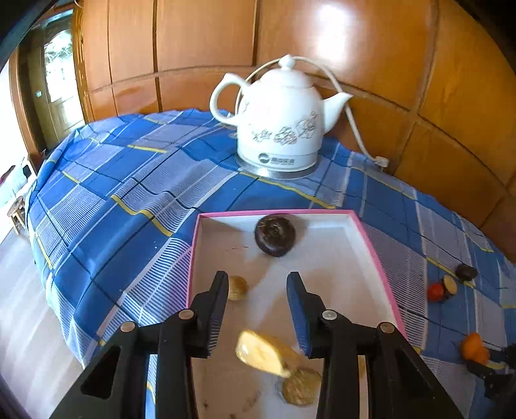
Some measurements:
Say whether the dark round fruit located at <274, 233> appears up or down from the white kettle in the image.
down
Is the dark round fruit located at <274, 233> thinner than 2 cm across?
No.
